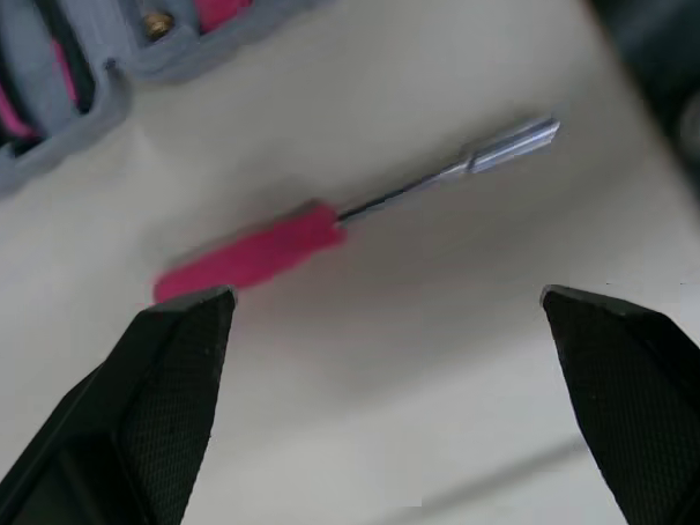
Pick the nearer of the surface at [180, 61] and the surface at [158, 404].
The surface at [158, 404] is nearer.
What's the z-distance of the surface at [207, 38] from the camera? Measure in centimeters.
Depth: 16.8 centimetres.
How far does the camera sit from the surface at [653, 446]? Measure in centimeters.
Maybe 6.6 centimetres.
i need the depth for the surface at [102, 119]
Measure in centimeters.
Roughly 18.9 centimetres.
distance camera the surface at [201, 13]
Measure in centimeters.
16.9 centimetres.
